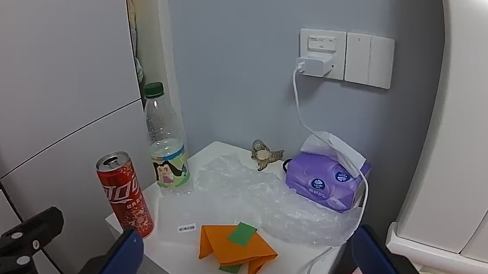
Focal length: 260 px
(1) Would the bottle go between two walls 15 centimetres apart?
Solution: yes
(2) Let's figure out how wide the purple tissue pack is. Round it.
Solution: 8 centimetres
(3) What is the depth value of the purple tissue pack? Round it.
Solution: 43 centimetres
